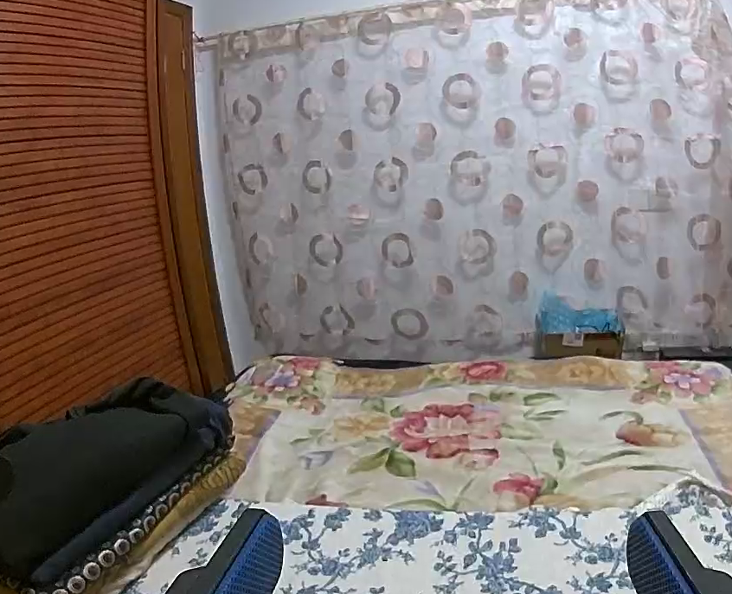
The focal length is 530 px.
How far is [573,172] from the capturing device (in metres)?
1.908

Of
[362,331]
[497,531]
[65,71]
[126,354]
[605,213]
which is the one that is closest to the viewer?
[497,531]

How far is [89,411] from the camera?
1.513ft

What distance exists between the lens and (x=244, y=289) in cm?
236.8

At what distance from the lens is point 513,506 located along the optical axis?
0.832m

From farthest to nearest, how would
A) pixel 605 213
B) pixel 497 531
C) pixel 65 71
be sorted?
pixel 605 213, pixel 65 71, pixel 497 531

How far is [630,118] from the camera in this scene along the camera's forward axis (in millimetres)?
1783

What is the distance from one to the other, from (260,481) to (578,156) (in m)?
1.604

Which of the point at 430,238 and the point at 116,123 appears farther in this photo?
the point at 430,238

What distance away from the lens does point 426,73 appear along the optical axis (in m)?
1.977

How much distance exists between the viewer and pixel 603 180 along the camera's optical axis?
187.4 cm

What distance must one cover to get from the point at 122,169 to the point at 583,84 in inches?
62.66

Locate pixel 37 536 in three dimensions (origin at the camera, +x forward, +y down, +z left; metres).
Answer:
(0.332, 0.168, 0.264)

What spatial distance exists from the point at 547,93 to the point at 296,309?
4.416 feet

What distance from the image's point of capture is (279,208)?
2.234m

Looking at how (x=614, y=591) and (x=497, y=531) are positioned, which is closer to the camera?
(x=614, y=591)

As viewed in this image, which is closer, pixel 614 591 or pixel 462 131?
pixel 614 591

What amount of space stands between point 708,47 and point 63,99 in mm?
2091

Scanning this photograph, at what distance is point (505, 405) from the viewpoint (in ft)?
4.105

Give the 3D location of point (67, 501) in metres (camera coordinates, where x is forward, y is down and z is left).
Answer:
(0.366, 0.151, 0.250)

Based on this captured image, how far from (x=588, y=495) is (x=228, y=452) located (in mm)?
637

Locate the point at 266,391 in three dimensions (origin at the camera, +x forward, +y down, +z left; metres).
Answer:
(1.447, 0.250, 0.275)

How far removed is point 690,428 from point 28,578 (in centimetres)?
120.3
